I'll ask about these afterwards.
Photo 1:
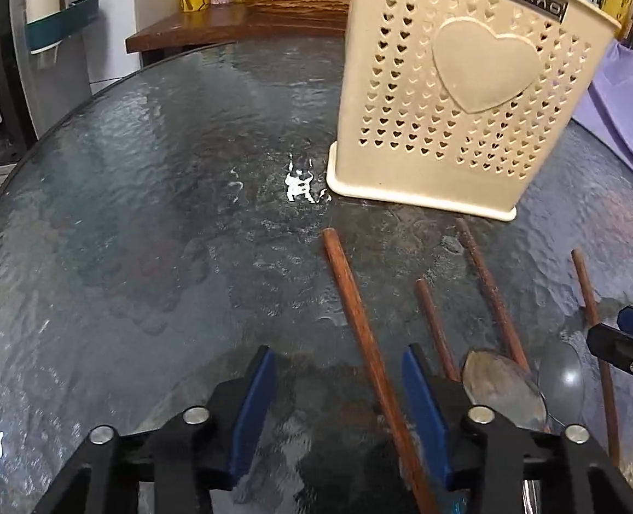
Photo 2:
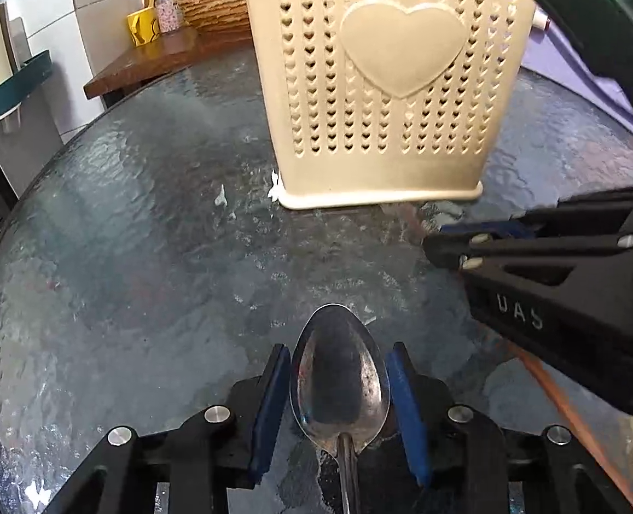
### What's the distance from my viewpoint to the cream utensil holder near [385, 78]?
About 5.5 inches.

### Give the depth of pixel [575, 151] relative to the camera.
About 9.7 inches.

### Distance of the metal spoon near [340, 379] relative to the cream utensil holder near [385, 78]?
About 5.2 inches.

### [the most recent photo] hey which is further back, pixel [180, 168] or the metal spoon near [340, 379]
Pixel [180, 168].

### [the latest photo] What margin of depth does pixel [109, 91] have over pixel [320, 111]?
About 15.9 inches.

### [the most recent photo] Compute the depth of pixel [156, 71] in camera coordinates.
About 21.9 inches.

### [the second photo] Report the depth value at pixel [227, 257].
About 7.3 inches.

